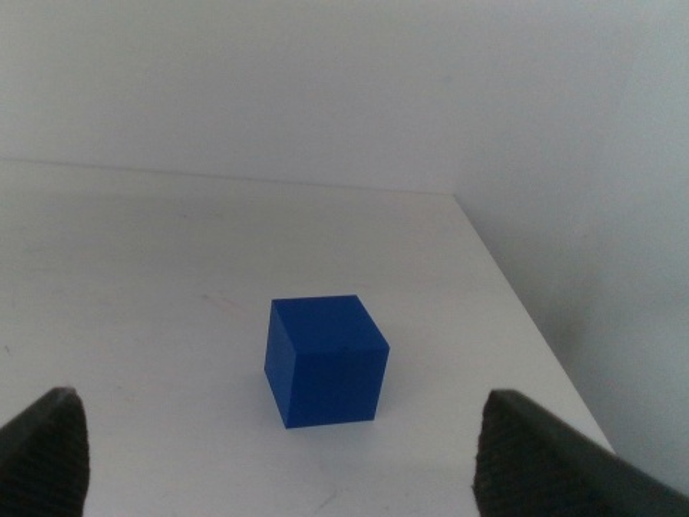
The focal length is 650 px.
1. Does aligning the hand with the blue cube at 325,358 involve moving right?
yes
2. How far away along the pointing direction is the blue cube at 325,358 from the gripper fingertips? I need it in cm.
19.0 centimeters
